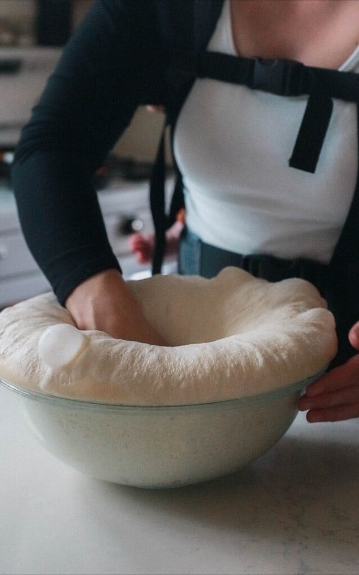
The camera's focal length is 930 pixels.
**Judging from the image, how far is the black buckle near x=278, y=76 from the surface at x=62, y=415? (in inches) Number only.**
19.5

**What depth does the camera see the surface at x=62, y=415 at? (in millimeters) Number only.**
871

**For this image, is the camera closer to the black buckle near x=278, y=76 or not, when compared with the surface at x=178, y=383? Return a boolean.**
False

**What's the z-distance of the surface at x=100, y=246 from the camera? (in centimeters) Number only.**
107.8

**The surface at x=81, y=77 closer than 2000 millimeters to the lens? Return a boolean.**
True

